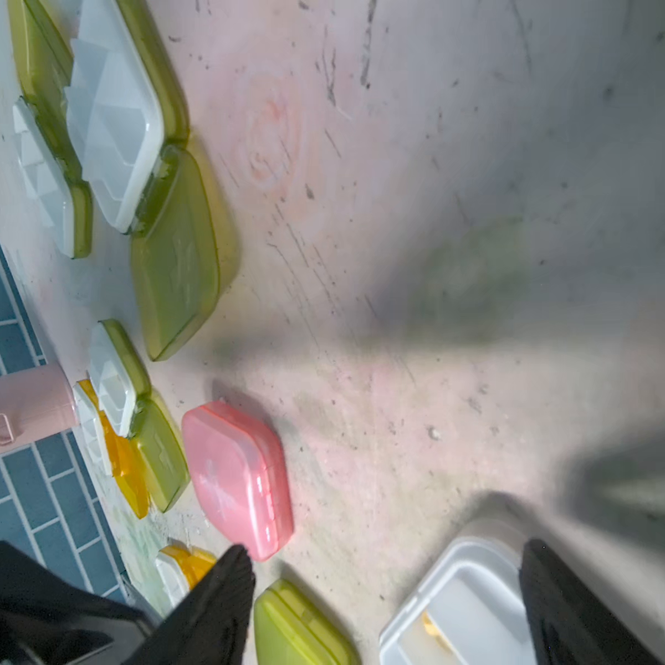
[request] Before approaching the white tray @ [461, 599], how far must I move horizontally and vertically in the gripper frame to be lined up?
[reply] Move the gripper 2.7 cm to the right and 3.5 cm down.
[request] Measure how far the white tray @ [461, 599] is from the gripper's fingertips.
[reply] 4.5 cm away.
